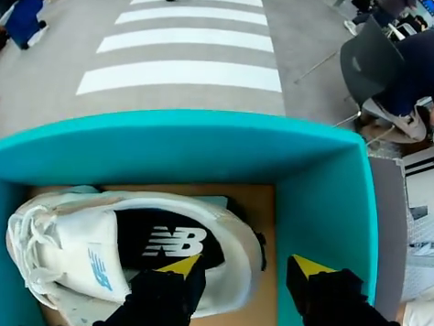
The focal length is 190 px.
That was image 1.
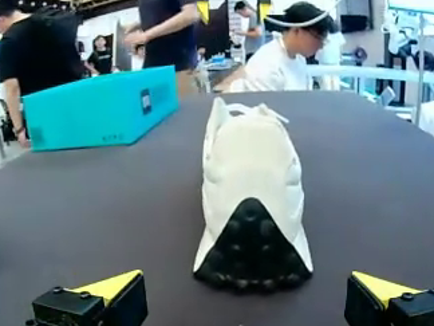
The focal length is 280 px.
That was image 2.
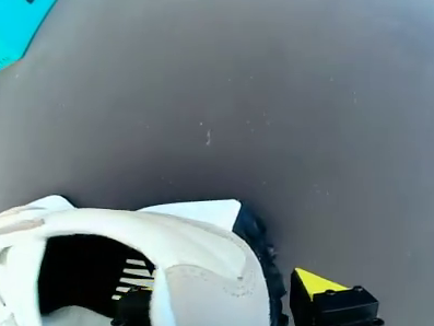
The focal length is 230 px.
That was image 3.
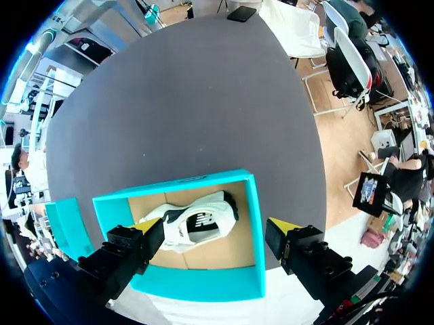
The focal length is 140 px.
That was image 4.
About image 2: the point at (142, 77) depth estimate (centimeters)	61
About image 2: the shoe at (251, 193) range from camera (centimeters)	17
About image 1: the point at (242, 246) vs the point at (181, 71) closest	point at (242, 246)
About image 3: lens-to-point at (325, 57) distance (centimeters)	17
